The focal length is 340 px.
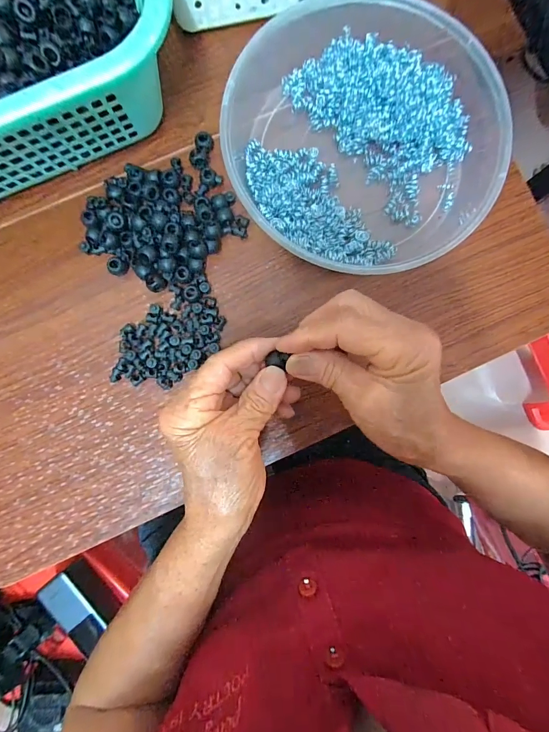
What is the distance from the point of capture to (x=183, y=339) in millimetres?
291

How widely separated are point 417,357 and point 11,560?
1.168 ft

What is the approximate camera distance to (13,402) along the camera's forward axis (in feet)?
0.969

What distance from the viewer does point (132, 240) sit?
0.956 feet

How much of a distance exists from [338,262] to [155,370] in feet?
0.586

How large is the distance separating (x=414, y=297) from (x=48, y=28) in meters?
0.340

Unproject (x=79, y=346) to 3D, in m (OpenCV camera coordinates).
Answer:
(-0.169, -0.018, 0.298)

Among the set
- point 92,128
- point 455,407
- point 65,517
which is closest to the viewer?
point 92,128

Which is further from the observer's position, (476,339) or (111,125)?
(476,339)

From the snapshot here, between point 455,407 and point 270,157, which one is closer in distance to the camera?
point 270,157

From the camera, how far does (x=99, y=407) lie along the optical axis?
0.971 ft

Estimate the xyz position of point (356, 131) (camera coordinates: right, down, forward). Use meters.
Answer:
(0.073, -0.208, 0.299)

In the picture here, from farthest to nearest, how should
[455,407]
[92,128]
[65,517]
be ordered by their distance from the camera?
[455,407], [65,517], [92,128]

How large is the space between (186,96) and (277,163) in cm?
10.7

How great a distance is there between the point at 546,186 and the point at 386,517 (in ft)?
1.444

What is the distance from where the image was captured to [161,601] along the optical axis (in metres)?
0.224

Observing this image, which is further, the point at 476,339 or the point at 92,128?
the point at 476,339

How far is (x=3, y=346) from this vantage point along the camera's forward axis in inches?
11.72

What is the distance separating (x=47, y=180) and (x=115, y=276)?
10.0 centimetres

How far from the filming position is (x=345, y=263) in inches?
11.11

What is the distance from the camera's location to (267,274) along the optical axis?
1.011ft

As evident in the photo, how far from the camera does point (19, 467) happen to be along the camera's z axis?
0.294m

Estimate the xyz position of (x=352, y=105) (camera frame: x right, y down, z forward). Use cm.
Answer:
(6.9, -22.9, 29.6)
